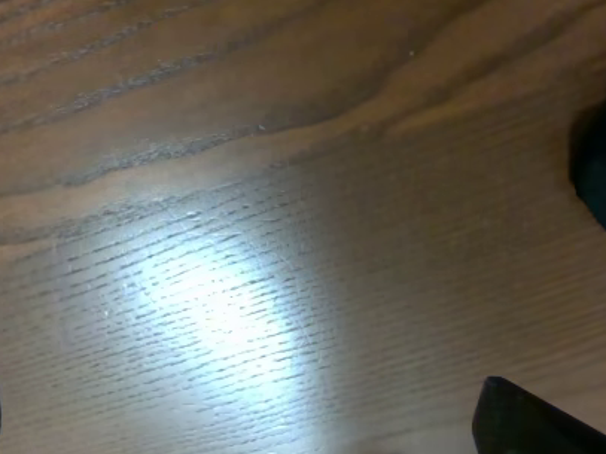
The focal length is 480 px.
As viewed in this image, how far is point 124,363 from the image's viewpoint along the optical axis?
21.9cm

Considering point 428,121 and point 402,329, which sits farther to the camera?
point 402,329

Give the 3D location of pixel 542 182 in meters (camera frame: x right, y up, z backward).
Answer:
(0.097, 0.018, -0.213)

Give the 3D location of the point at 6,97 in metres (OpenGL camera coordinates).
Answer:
(-0.108, 0.048, -0.164)

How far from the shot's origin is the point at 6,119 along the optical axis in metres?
0.167

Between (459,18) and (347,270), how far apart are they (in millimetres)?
106

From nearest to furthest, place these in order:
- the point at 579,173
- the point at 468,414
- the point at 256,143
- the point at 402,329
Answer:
the point at 256,143 → the point at 579,173 → the point at 402,329 → the point at 468,414

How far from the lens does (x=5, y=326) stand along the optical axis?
0.660ft

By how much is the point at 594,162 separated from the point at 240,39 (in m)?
0.146

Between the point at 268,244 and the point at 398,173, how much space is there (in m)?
0.060

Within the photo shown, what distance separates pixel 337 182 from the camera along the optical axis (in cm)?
19.9

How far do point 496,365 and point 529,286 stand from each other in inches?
1.80

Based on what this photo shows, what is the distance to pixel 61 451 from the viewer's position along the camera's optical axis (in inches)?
9.28

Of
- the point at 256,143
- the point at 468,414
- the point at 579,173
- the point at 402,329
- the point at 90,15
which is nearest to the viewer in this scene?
the point at 90,15

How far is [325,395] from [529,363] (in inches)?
4.03

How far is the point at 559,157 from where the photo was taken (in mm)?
209

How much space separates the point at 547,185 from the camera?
21.4cm

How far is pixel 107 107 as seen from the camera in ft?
0.563

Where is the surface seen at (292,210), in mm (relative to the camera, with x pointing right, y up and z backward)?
(-5, 7, -201)

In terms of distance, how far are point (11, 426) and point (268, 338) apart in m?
0.140

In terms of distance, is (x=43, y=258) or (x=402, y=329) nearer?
(x=43, y=258)

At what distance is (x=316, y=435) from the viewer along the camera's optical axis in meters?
0.255

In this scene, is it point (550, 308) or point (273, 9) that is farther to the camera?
point (550, 308)
